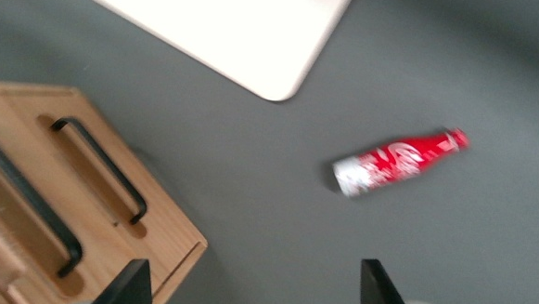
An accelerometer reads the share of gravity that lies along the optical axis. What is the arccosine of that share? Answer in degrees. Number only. 12
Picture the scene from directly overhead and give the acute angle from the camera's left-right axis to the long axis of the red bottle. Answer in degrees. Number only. 20
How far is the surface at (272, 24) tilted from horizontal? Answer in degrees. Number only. 0
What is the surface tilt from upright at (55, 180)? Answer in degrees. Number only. 3
